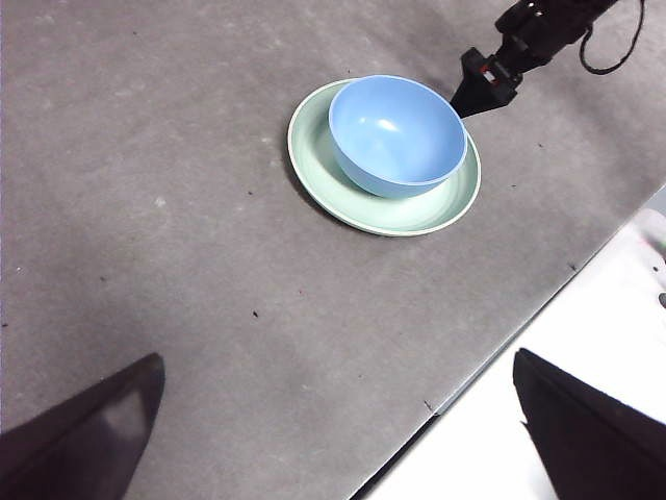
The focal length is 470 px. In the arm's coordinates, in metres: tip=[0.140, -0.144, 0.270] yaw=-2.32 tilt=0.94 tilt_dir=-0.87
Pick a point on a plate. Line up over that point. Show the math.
Plate: at (343, 188)
Going straight down, the gripper lands at: (284, 487)
Offset right in the picture ≈ 0.040 m
Offset up in the picture ≈ 0.264 m
Picture right, in the arm's axes = (cos(yaw), sin(yaw)) = (cos(-2.32), sin(-2.32)) = (-0.681, -0.732)
Picture up, in the arm's axes = (-sin(yaw), cos(yaw)) = (0.732, -0.681)
Move = offset right × picture right + offset up × picture up = 0.040 × (-0.681, -0.732) + 0.264 × (0.732, -0.681) = (0.166, -0.209) m
Target = tip + move = (0.140, -0.144) + (0.166, -0.209) = (0.306, -0.353) m
Distance to move = √(0.166² + (-0.209)²) = 0.267 m
Already lined up (within 0.02 m)? 0.267 ≥ 0.02, so no
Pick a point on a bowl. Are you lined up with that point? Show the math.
Bowl: at (398, 134)
Going straight down, the gripper lands at: (284, 487)
Offset right in the picture ≈ 0.099 m
Offset up in the picture ≈ 0.342 m
Picture right, in the arm's axes = (cos(yaw), sin(yaw)) = (cos(-2.32), sin(-2.32)) = (-0.681, -0.732)
Picture up, in the arm's axes = (-sin(yaw), cos(yaw)) = (0.732, -0.681)
Move = offset right × picture right + offset up × picture up = 0.099 × (-0.681, -0.732) + 0.342 × (0.732, -0.681) = (0.183, -0.305) m
Target = tip + move = (0.140, -0.144) + (0.183, -0.305) = (0.323, -0.449) m
Distance to move = √(0.183² + (-0.305)²) = 0.356 m
Lined up (within 0.02 m)? 0.356 ≥ 0.02, so no
